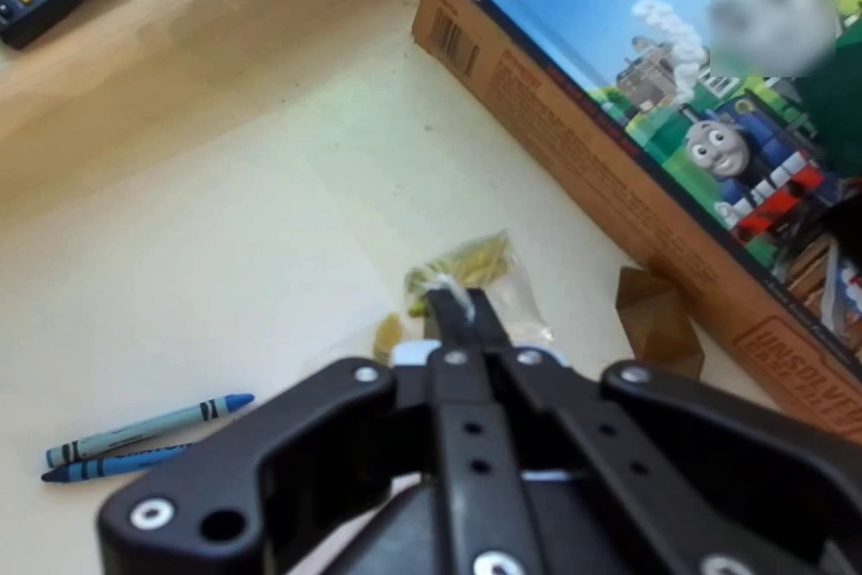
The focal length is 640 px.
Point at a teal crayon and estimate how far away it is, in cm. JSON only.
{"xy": [87, 447], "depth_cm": 27.5}
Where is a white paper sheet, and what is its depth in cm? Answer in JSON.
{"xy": [161, 300], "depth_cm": 30.7}
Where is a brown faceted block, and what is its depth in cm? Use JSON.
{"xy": [650, 308], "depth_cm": 29.7}
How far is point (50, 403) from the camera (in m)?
0.288
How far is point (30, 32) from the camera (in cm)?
25.9
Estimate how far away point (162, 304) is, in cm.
30.6
